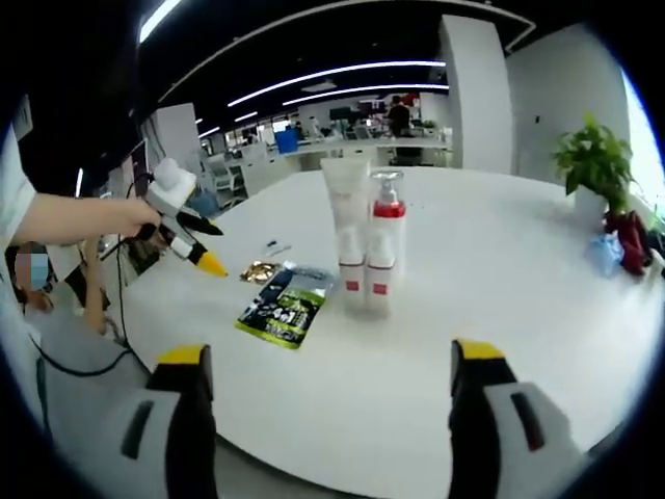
Prompt: Estimate how far from the lens the point at (477, 289) is. (in millimetres) A rough figure will do. Use a full sentence.
Response: The point at (477, 289) appears at a camera distance of 266 mm.

Prompt: Has the point at (255, 158) got more than 4000 mm of space between it and the camera?
Response: No.

Prompt: what is distance between the point at (224, 391) and the point at (302, 276)
(in millimetres) A rough figure will do. Use a full sentence.
Response: In the real scene, the point at (224, 391) and the point at (302, 276) are separated by 222 mm, point to point.

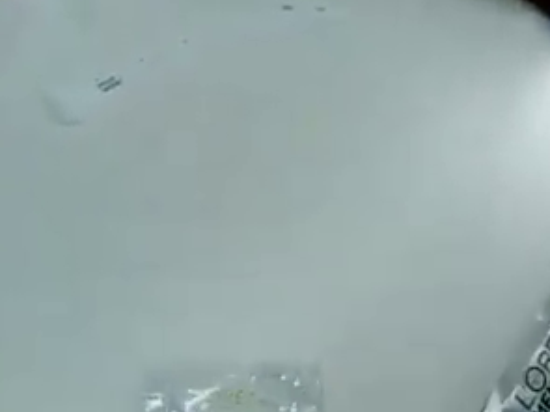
Prompt: Estimate how far from the lens the point at (405, 364) is. (in millimetres) A rough figure will do. Use a full sentence.
Response: The point at (405, 364) appears at a camera distance of 140 mm.

Prompt: Has the point at (312, 92) got more than 370 mm of space between it and the camera?
Response: No.

Prompt: what is distance between the point at (461, 396) and the point at (405, 364)
(in millimetres) A rough figure will do. Use a full sentence.
Response: In the real scene, the point at (461, 396) and the point at (405, 364) are separated by 28 mm, point to point.

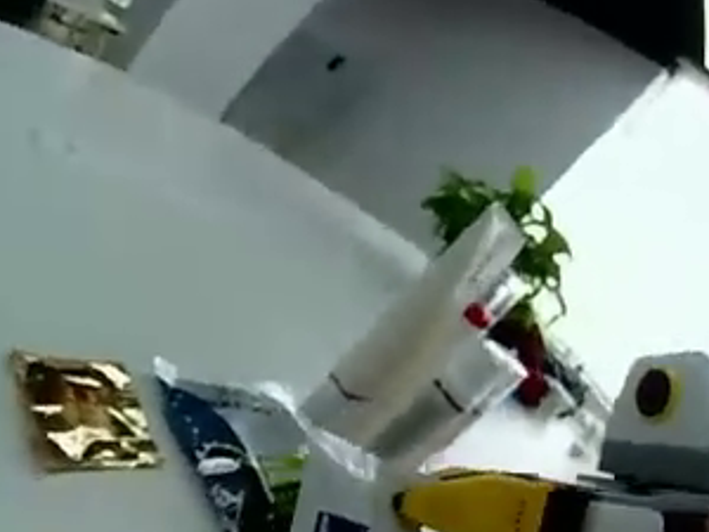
Prompt: Estimate how far from the lens the point at (112, 379) is. (in millimetres) A rough figure will do. Use a full sentence.
Response: The point at (112, 379) appears at a camera distance of 217 mm.

Prompt: Has the point at (582, 65) got more than 1000 mm of space between it and the camera?
Response: Yes.

Prompt: what is distance between the point at (589, 171) and the point at (138, 261)
(in millimetres) A rough figure will do. Use a full sentence.
Response: In the real scene, the point at (589, 171) and the point at (138, 261) are separated by 2519 mm, point to point.

